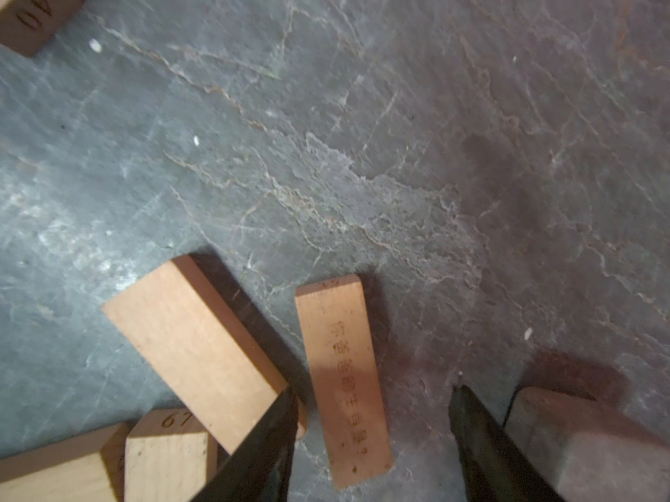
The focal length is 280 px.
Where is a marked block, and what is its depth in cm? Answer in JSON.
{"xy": [331, 306], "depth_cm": 10.3}
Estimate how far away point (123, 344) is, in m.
0.102
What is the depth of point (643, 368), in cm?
16.3
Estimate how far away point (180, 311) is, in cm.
9.2
